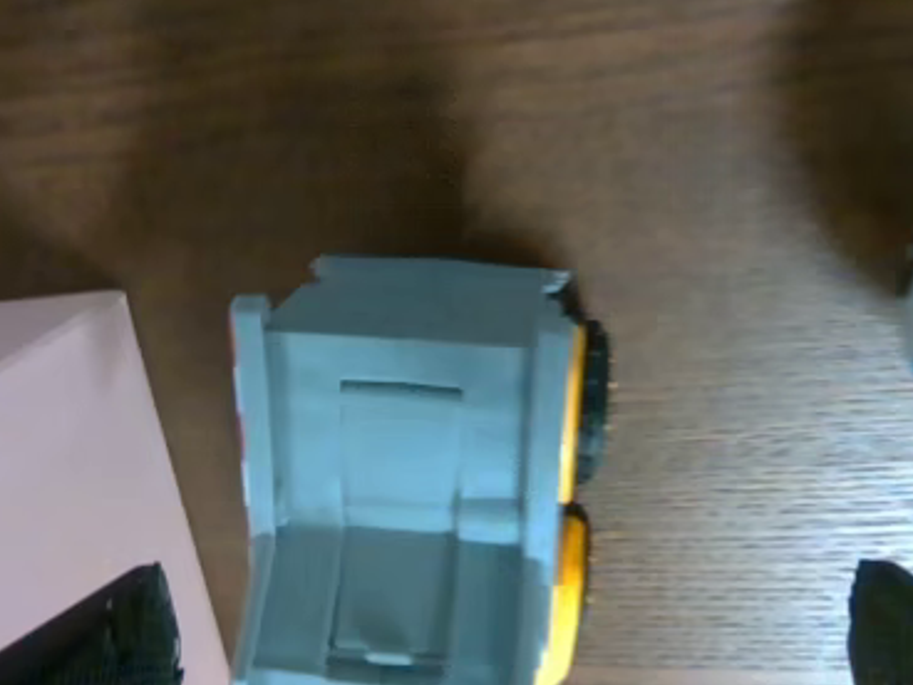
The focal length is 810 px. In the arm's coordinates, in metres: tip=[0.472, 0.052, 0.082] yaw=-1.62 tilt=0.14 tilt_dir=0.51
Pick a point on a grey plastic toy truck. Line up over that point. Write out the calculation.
Grey plastic toy truck: pixel (425, 368)
Where the gripper would land: (503, 504)
Error right in the image ≈ -0.012 m
Error up in the image ≈ 0.020 m
Image right, in the arm's axes = (cos(yaw), sin(yaw)) = (cos(-1.62), sin(-1.62)) = (-0.049, -0.999)
Image up, in the arm's axes = (-sin(yaw), cos(yaw)) = (0.999, -0.049)
Move = error right × image right + error up × image up = -0.012 × (-0.049, -0.999) + 0.020 × (0.999, -0.049) = (0.021, 0.011) m
Target = tip + move = (0.472, 0.052) + (0.021, 0.011) = (0.493, 0.063) m
Length of the move = √(0.021² + 0.011²) = 0.024 m
Lined up before the move (within 0.02 m)? 0.024 ≥ 0.02, so no
